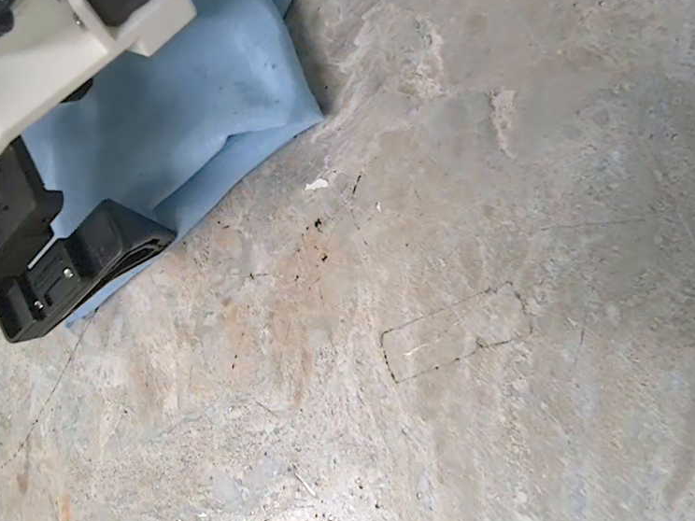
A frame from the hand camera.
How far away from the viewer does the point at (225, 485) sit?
27.7 centimetres
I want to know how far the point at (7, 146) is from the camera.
20.8 centimetres
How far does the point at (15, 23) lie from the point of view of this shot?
20.0 centimetres
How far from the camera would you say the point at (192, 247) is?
30.4 centimetres
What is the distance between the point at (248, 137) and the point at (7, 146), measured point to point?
10.3 centimetres
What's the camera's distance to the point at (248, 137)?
27.6 centimetres
